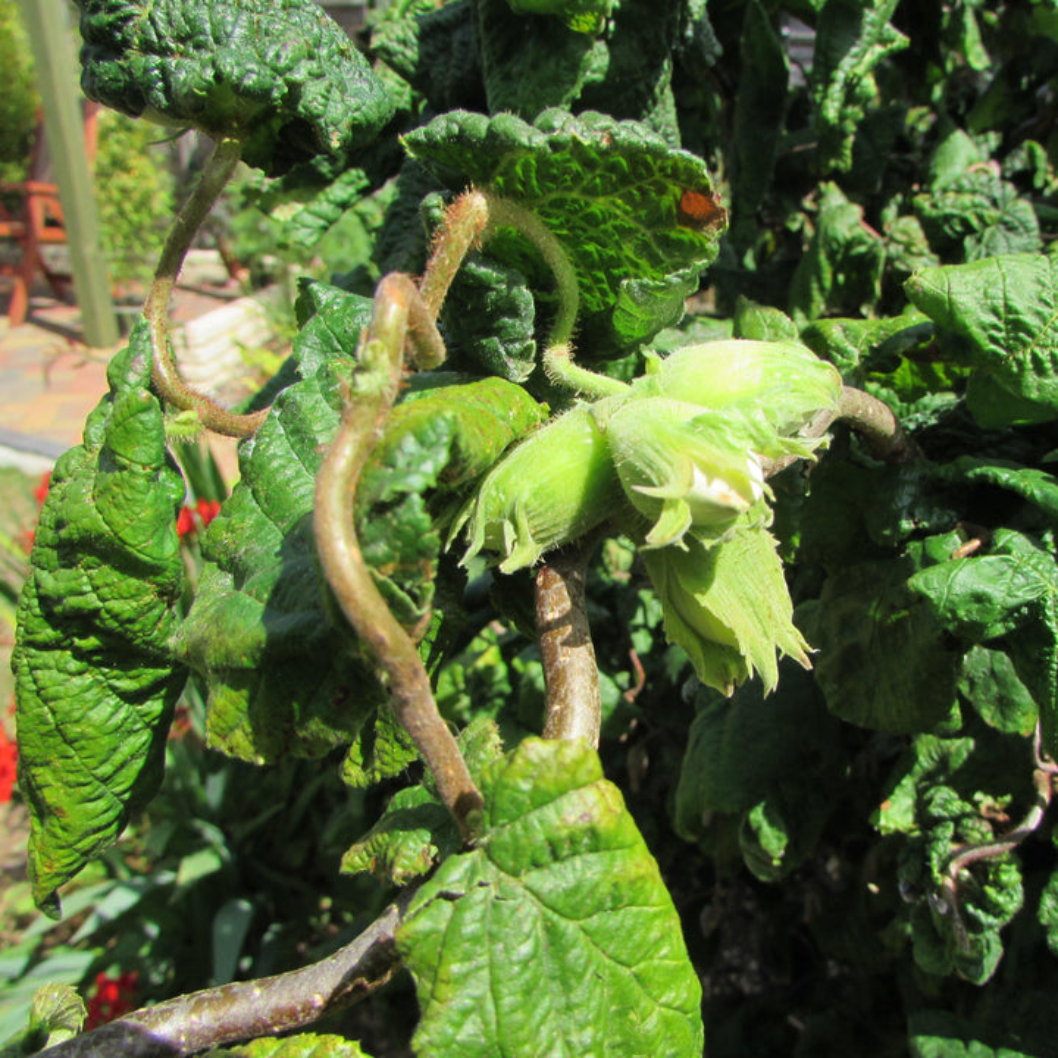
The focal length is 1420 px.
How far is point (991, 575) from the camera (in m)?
0.221
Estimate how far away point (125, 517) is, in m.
0.200
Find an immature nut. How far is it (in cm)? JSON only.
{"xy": [545, 492], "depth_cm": 18.8}
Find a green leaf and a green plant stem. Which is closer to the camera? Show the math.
Green leaf: pixel (97, 631), depth ≈ 20.8 cm
Green plant stem: pixel (354, 567), depth ≈ 15.9 cm
Compare the depths: 15.9 < 20.8
Answer: green plant stem
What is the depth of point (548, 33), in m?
0.247
